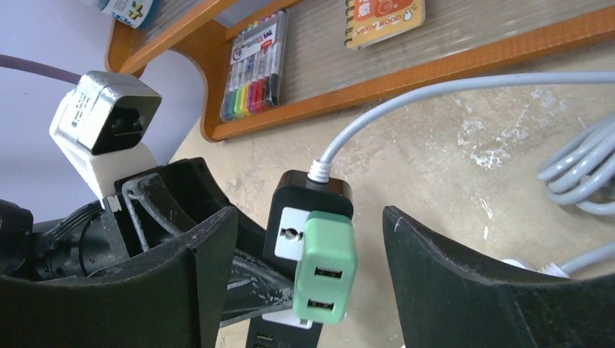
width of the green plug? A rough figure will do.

Maybe 3 centimetres.

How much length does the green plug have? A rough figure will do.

6 centimetres.

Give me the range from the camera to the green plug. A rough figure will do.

Somewhere near 16 centimetres.

